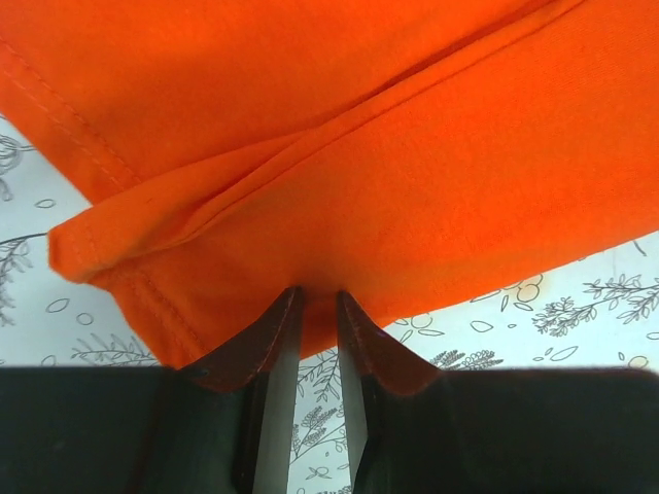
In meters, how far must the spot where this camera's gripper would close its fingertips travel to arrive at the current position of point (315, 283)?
0.007

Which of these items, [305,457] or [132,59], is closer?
[132,59]

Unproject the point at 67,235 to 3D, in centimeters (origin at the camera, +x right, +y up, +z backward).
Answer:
(-8.5, 0.5, -13.4)

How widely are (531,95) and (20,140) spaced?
0.162m

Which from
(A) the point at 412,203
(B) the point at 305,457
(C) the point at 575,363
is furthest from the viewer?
(B) the point at 305,457

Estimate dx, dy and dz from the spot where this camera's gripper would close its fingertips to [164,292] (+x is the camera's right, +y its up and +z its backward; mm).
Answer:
(-57, 2, 0)

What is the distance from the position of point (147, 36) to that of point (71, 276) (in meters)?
0.084

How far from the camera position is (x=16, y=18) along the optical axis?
0.111 metres

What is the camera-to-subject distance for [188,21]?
111 millimetres

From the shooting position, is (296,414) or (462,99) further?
(296,414)

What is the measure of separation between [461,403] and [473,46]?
11.0 centimetres

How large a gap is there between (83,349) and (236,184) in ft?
0.339

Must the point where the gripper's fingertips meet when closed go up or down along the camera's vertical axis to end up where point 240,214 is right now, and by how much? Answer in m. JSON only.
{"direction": "up", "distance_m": 0.030}

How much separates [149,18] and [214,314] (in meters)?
0.098

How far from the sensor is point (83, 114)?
124mm

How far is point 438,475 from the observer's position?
3.2cm

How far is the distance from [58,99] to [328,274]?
10.2 cm

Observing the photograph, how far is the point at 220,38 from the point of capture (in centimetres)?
11.3

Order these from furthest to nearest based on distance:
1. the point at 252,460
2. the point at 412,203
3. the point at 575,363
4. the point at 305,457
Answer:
the point at 305,457, the point at 575,363, the point at 412,203, the point at 252,460

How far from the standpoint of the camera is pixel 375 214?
0.435 ft

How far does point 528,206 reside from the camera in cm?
13.0

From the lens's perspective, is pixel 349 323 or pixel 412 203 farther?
pixel 412 203

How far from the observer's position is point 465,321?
15.9 centimetres

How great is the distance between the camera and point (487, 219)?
13.2 centimetres

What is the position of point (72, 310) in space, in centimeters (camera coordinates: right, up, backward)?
(-9.9, -2.4, -16.0)

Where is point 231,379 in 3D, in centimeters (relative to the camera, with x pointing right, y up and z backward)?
(-1.6, -2.3, -7.1)

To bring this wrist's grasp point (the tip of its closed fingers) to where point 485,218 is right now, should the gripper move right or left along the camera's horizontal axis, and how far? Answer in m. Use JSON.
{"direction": "right", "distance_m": 0.055}
